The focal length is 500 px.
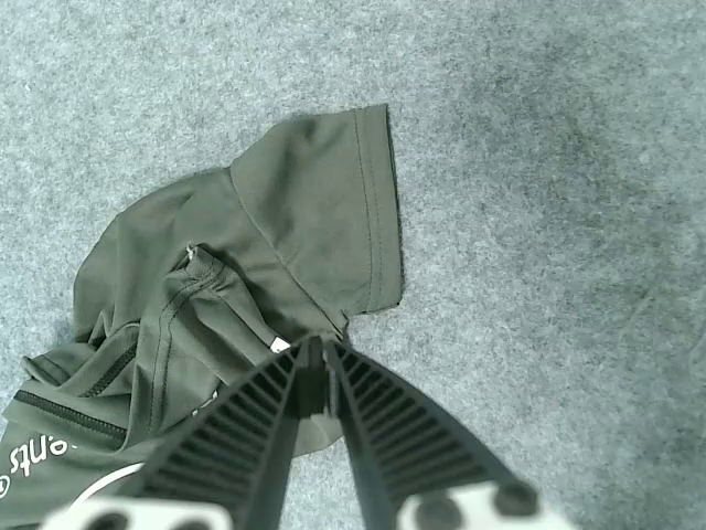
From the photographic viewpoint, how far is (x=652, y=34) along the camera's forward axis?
0.26 m

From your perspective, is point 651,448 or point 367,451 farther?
point 651,448

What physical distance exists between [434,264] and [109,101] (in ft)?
0.75

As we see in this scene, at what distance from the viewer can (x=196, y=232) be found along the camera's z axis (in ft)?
0.92

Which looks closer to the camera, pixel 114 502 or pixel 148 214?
pixel 114 502

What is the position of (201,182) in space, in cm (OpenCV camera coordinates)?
(-8.7, -4.8, 28.8)

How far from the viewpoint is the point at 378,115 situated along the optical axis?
283 mm

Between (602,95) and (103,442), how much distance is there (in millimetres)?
326

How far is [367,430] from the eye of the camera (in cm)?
9.5

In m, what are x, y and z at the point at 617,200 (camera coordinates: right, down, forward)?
(0.138, -0.034, 0.259)

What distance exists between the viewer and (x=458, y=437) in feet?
0.30

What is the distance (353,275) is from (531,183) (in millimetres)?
108

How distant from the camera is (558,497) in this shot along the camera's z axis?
0.871ft

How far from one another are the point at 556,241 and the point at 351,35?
0.534 feet

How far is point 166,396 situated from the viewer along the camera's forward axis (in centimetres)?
27.9

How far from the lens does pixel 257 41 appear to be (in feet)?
0.98

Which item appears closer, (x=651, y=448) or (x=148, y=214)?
(x=651, y=448)

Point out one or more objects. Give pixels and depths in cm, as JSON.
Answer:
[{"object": "crumpled dark olive shirt", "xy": [299, 220], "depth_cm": 28.5}]
